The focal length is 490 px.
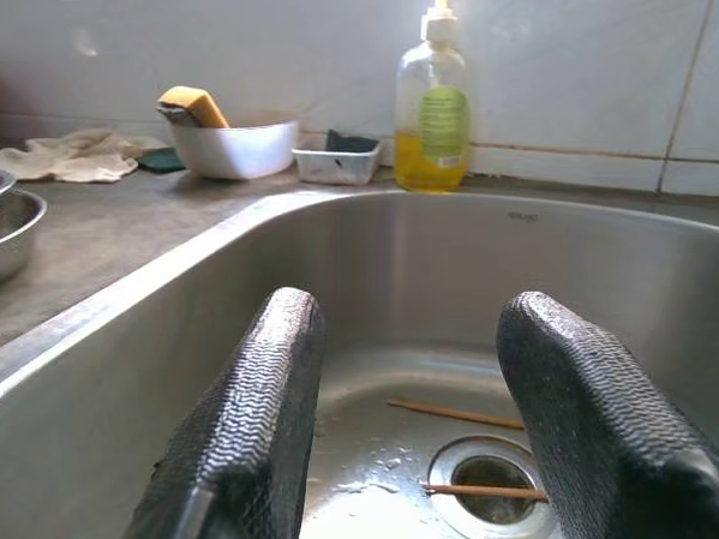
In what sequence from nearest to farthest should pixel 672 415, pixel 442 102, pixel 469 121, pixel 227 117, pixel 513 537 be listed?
1. pixel 672 415
2. pixel 513 537
3. pixel 442 102
4. pixel 469 121
5. pixel 227 117

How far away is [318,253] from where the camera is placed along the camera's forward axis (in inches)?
17.36

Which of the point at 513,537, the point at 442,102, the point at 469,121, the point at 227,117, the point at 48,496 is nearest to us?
the point at 48,496

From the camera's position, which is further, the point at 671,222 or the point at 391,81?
the point at 391,81

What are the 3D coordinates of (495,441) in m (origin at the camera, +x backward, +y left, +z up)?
(-0.450, -0.125, -0.159)

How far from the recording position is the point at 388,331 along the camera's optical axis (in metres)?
0.507

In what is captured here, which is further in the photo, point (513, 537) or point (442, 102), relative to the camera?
point (442, 102)

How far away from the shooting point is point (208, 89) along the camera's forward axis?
1.885 feet

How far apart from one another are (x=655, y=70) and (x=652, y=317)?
0.711 feet

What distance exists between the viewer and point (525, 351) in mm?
89

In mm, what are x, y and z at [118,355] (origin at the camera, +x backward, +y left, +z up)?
(-260, 127, -46)

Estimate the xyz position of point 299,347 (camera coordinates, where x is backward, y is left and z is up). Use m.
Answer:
(-0.079, 0.010, -0.013)

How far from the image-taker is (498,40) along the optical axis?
453mm

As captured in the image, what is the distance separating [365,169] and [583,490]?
16.52 inches

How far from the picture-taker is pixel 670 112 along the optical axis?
0.431 metres

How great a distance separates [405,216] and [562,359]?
400mm

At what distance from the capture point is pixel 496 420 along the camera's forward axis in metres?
0.466

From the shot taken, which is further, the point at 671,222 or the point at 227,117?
the point at 227,117

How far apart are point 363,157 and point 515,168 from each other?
15.8cm

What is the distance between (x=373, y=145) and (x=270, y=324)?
449 millimetres

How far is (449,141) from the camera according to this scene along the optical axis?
0.439m

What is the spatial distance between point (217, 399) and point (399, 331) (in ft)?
1.479

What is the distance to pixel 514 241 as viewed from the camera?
46.0 centimetres
